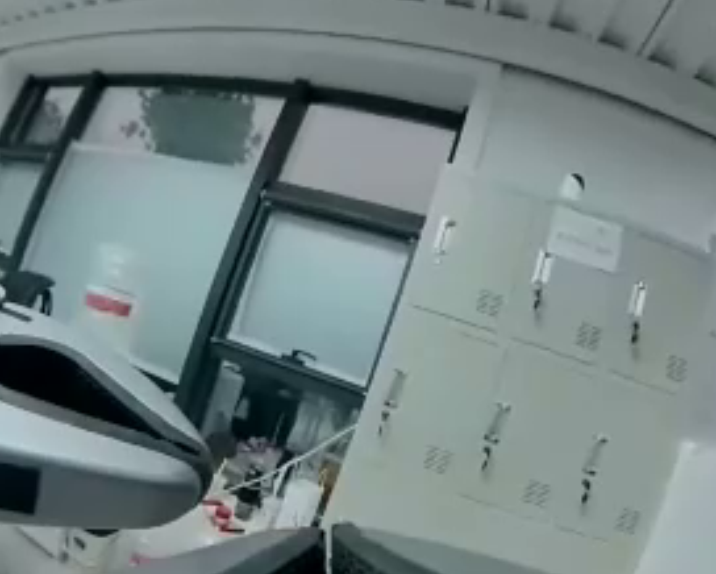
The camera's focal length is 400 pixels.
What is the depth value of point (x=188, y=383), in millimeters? 1924 mm from the camera.
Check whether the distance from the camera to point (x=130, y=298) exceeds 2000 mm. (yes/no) No.
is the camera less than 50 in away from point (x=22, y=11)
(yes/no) No.
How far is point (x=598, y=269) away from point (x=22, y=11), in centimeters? Roughly 431.3 cm in a straight line.
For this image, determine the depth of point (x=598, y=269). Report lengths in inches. It's roughly 42.5 in from the lens.
